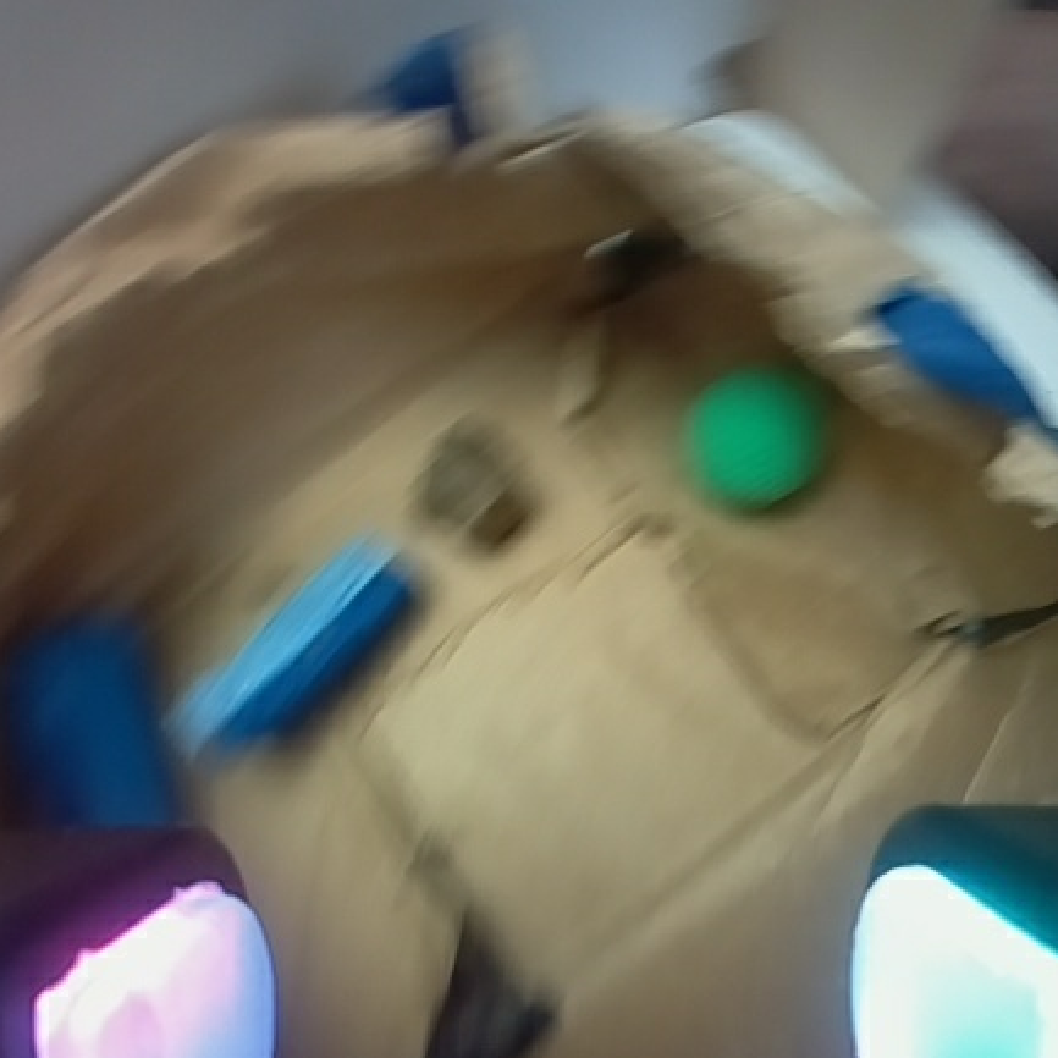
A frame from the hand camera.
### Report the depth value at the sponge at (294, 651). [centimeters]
About 21.0 cm

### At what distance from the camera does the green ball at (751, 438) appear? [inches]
About 8.9 in

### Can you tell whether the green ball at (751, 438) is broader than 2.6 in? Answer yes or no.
No

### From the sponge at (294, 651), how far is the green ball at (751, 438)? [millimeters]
About 137 mm

